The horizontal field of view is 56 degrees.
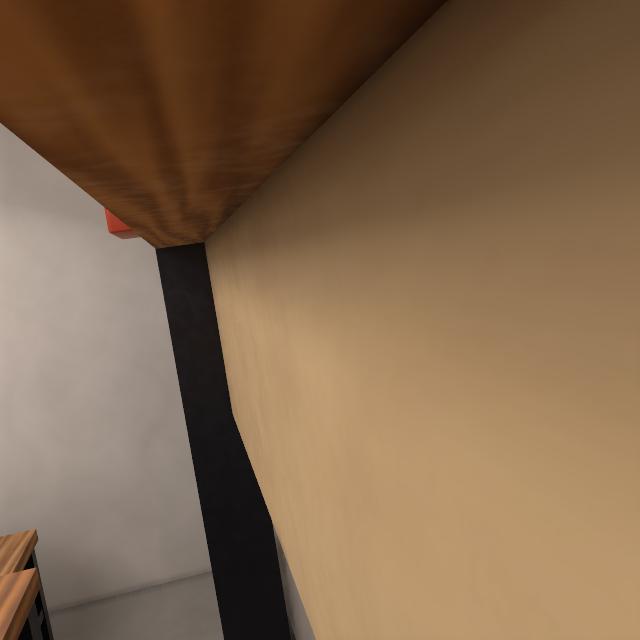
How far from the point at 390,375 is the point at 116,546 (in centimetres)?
291.8

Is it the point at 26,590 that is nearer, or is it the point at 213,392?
the point at 26,590

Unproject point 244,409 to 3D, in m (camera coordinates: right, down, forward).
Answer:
(-0.193, 0.229, 1.529)

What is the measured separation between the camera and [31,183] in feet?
8.646

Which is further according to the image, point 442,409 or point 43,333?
point 43,333

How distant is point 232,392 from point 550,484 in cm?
181.4

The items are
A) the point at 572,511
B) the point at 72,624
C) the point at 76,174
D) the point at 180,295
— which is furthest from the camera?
the point at 72,624

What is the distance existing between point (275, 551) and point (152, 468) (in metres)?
0.881

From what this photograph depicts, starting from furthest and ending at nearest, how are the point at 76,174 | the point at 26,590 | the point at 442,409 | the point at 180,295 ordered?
1. the point at 180,295
2. the point at 26,590
3. the point at 76,174
4. the point at 442,409

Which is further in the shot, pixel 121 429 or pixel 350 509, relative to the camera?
pixel 121 429

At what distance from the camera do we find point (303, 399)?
62.0cm

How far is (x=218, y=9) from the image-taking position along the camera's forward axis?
0.598 ft

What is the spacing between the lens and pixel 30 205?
2642 mm

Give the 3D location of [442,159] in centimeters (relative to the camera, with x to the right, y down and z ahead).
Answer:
(4.6, -6.0, 22.4)

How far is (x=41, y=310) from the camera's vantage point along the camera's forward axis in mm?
2689

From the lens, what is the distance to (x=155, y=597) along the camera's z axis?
9.215ft

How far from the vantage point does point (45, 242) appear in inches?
105.07

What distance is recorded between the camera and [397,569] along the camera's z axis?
38.0 cm

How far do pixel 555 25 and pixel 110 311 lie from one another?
2.801 metres

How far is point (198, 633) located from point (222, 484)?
0.767 metres

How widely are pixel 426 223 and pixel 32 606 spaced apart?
1537 millimetres

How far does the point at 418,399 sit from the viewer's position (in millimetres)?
292

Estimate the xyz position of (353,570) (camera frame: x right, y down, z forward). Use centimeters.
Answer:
(2.9, 21.7, 51.6)
